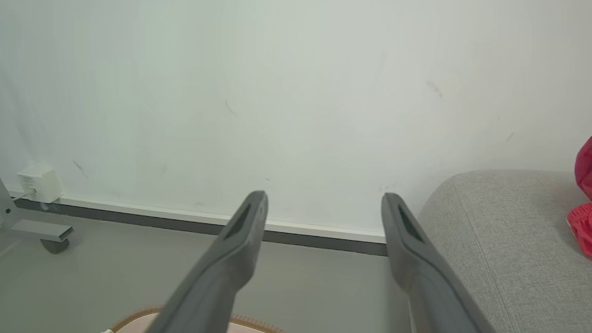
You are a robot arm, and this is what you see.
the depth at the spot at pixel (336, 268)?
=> The camera is 710 mm from the spot at pixel (336, 268).
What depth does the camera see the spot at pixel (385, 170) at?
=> 629 mm or so.
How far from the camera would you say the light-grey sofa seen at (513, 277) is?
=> Depth: 255 mm.
